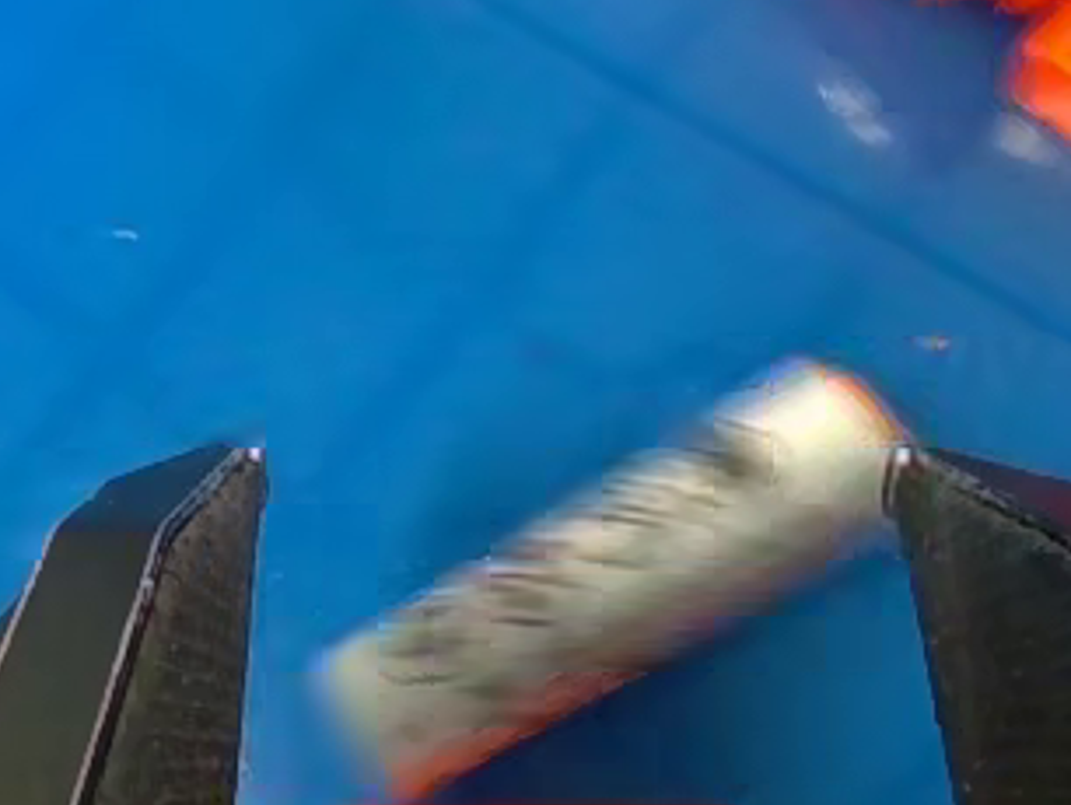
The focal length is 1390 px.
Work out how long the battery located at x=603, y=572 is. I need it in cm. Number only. 5.3
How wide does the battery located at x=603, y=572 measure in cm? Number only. 1.5
